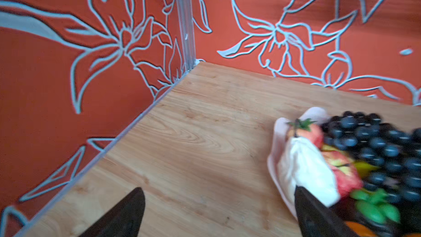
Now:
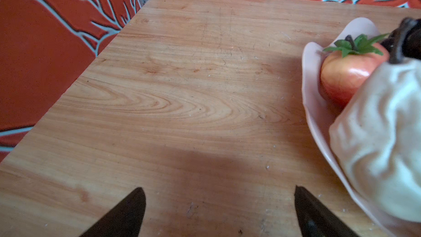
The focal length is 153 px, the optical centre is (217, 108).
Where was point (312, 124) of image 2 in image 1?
[270, 162]
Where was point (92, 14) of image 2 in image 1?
[159, 76]
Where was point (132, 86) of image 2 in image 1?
[177, 123]
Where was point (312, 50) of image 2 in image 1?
[282, 122]
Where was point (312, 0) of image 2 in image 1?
[304, 82]
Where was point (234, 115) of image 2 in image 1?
[235, 152]
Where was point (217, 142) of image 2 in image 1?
[222, 166]
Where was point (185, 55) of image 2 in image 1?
[211, 109]
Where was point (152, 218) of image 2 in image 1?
[181, 199]
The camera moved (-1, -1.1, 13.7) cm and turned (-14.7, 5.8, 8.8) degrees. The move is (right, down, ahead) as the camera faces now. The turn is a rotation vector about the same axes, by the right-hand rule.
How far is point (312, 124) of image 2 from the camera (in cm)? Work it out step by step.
Match in image 1: (270, 162)
Lens distortion: small
With the camera's turn undone = (270, 162) rotated by (14.7, -5.8, -8.8) degrees = (255, 113)
Shift in x = 255 − 312 = -57 px
Pixels from centre = 255 − 217 = 38 px
Depth = (focal length × move right − pixels from centre × move ahead) / shift = (153 × (-1) − 38 × 13.7) / (-57) = (-153 − 520.6) / (-57) = -673.6 / (-57) = 11.8 cm
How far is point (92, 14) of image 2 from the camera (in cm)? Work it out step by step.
Match in image 1: (159, 76)
Lens distortion: small, but non-square pixels can throw off triangulation
Depth ≈ 27.7 cm
